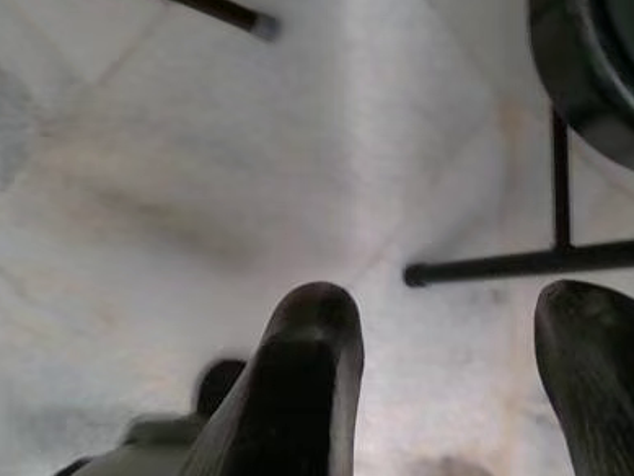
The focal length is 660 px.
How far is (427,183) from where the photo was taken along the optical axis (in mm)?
666

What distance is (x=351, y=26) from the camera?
0.69 metres

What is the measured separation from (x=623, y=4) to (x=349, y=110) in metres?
0.44

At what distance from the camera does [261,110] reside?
0.68m

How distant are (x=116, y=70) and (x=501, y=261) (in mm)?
422

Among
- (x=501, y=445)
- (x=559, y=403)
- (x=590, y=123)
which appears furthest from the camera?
(x=501, y=445)

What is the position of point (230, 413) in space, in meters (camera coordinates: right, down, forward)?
(-0.009, 0.018, 0.067)

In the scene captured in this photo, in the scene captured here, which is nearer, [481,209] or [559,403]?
[559,403]

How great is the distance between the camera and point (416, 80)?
679 mm

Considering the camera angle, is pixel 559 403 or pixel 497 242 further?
pixel 497 242

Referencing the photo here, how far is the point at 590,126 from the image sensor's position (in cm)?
26.6

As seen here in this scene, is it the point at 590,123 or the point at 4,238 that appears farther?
the point at 4,238

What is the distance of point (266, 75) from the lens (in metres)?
0.68

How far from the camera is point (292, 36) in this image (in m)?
0.68

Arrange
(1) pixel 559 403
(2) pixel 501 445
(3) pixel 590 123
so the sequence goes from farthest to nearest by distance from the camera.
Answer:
1. (2) pixel 501 445
2. (3) pixel 590 123
3. (1) pixel 559 403

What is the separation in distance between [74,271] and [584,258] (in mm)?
471

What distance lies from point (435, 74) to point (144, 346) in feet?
1.31

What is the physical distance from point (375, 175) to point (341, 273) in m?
0.10

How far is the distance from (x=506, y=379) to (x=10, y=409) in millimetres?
479

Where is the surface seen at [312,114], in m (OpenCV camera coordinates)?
(-0.004, -0.124, 0.674)

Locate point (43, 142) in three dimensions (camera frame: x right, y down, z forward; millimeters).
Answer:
(-266, -93, 675)

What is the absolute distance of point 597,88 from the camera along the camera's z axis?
0.25 metres

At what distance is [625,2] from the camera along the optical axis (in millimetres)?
240
